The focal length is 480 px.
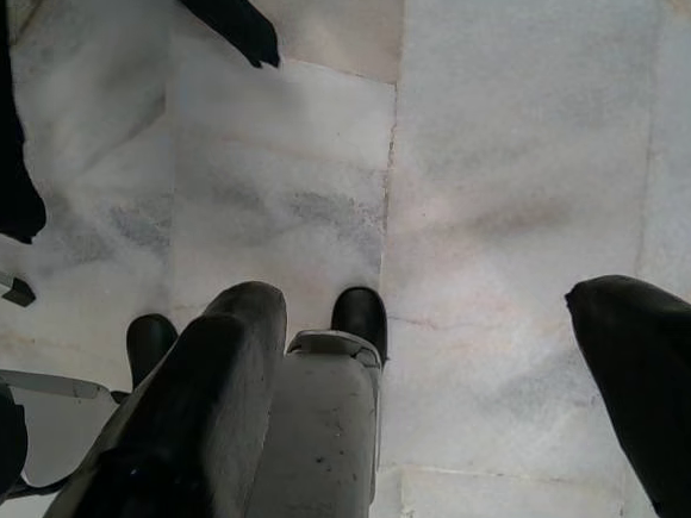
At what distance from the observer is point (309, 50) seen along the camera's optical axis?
579 millimetres

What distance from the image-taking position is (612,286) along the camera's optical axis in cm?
8.9

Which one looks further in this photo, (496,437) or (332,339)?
(496,437)

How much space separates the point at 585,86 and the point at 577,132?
0.187 ft

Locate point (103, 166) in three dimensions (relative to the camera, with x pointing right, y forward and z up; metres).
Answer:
(-0.305, 0.603, 0.117)

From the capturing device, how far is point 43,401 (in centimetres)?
33.6

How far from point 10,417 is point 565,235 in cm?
57.3

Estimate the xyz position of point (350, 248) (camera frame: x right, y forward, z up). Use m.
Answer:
(0.007, 0.599, 0.013)

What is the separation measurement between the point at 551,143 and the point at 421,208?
17.9 cm

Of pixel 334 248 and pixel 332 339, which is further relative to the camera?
pixel 334 248

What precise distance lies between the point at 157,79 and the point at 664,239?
66.0cm

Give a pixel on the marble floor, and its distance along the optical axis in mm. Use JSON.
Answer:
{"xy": [514, 147], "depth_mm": 578}

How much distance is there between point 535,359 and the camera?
0.597m

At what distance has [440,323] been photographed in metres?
0.601

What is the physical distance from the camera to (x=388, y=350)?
1.981 feet

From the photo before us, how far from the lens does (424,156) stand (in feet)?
1.917

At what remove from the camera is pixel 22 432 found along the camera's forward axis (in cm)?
31.8
